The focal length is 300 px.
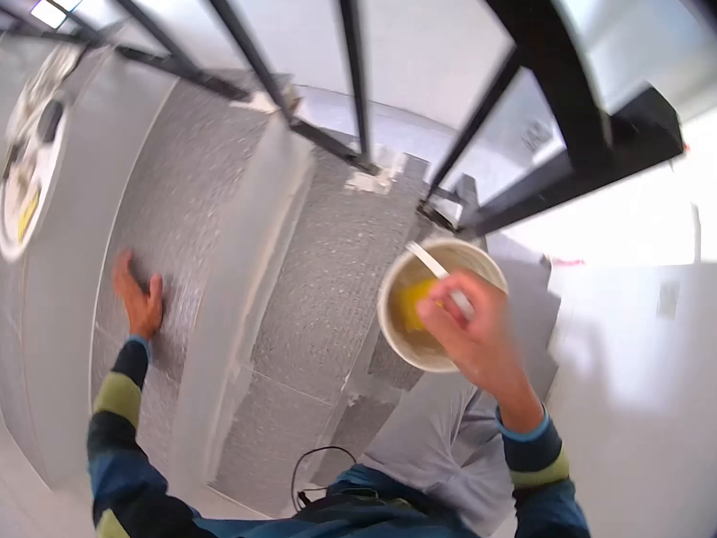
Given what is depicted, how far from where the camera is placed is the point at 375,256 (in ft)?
2.075

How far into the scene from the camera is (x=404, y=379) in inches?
32.93

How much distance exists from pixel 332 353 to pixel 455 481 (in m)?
0.394

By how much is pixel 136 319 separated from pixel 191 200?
230 millimetres

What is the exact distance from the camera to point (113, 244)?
1.454ft

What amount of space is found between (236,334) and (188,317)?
0.213 meters

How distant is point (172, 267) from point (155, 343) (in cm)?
14.8

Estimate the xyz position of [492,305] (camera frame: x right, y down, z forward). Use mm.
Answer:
(113, 29, 227)

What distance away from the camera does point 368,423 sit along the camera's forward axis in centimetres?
83.5

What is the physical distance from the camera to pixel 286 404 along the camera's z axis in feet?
2.103

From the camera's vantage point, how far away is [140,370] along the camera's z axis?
1.233ft

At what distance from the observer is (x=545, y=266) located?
1.828 m

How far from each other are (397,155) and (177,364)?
0.628 m

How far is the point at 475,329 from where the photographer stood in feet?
0.743

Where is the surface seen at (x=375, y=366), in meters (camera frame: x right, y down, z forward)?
(0.054, 0.286, 0.832)

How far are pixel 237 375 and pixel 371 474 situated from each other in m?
0.391

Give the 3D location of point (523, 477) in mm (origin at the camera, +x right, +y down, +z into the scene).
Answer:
(219, 259, 262)

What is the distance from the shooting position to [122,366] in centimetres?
36.0
